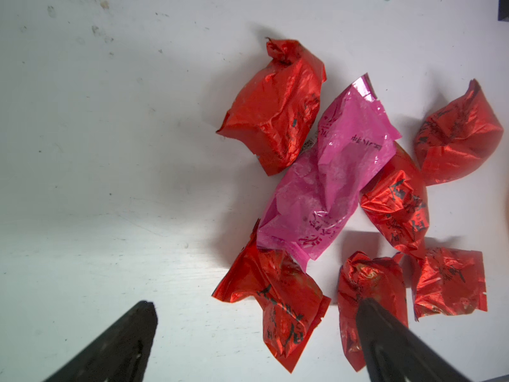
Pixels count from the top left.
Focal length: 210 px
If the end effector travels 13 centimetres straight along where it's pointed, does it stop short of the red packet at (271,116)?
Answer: No.
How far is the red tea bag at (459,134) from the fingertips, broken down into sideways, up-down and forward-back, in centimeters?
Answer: 16.3 centimetres right, 4.7 centimetres up and 11.1 centimetres forward, relative to the hand.
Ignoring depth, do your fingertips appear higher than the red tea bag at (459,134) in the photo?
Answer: No.
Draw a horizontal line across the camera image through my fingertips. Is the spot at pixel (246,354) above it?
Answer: No.
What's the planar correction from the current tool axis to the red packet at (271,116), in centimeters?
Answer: That's 0.7 centimetres right and 6.7 centimetres up.
